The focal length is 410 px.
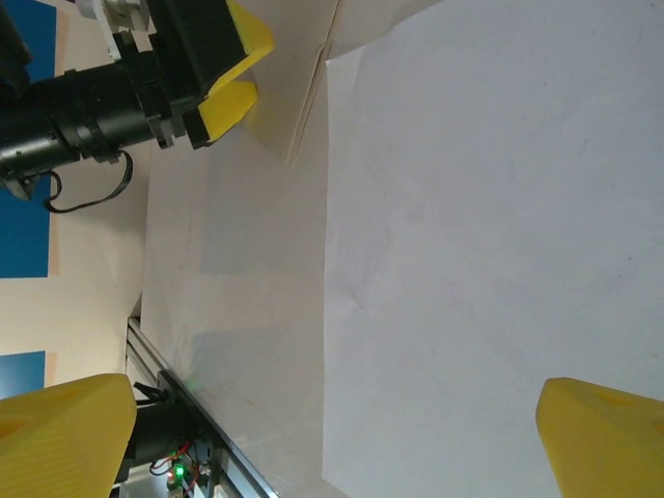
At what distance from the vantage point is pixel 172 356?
55.6 centimetres

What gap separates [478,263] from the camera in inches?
7.73

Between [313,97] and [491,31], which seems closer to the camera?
[491,31]

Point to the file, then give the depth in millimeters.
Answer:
(488, 259), 192 millimeters

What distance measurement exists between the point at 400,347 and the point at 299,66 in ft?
0.738

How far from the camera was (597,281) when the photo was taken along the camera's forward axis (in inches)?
6.17

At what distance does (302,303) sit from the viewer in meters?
0.311

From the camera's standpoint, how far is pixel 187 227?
51.2cm

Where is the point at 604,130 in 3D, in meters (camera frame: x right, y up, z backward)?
(0.105, 0.046, -0.155)

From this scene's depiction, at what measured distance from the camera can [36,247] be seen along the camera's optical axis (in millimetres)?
640

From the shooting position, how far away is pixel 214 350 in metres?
0.443

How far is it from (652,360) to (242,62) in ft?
0.848

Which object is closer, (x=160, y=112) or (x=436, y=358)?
(x=436, y=358)

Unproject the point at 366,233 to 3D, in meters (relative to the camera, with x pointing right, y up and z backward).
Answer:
(0.023, 0.010, -0.257)

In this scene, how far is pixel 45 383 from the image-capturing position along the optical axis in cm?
67.6

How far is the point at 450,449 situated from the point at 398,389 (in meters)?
0.042

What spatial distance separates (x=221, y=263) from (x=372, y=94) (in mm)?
252

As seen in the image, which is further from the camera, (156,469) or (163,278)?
(163,278)
